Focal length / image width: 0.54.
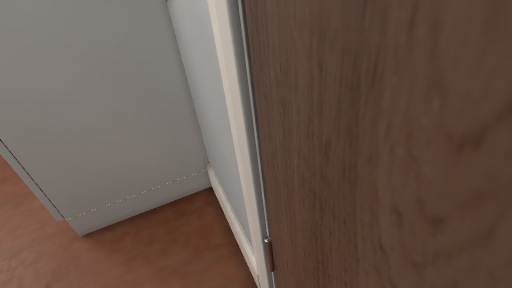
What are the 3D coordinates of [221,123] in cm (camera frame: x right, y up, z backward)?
(-6.1, 3.6, -49.5)

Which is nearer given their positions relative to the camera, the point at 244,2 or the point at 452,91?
the point at 452,91

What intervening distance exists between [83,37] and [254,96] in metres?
0.495

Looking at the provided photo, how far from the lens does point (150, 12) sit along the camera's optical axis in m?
0.612

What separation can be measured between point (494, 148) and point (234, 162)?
0.429m

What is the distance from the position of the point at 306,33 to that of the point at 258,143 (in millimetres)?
177

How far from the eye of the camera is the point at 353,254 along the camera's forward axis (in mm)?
200

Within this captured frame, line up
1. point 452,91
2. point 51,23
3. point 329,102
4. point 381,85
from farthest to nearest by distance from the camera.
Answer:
point 51,23, point 329,102, point 381,85, point 452,91

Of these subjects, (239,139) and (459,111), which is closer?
(459,111)

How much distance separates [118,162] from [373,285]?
738 millimetres

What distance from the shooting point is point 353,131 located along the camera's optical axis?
153mm

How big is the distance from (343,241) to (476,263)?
0.105 meters

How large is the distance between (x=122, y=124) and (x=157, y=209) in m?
0.317

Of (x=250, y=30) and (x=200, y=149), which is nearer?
(x=250, y=30)

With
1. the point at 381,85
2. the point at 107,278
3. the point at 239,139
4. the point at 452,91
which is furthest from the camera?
the point at 107,278

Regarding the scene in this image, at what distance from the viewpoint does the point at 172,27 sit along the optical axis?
64.6 cm

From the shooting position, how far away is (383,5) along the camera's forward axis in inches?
4.31

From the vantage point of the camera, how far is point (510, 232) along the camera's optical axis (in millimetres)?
93

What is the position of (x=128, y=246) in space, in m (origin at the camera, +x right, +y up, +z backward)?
(-0.362, -0.291, -0.800)

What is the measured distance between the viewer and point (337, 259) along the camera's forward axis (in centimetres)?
22.9

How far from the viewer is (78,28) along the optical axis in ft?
1.885

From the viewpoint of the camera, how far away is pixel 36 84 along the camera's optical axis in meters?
0.596

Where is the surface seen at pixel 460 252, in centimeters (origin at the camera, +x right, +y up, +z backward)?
(8.3, -4.4, -11.4)
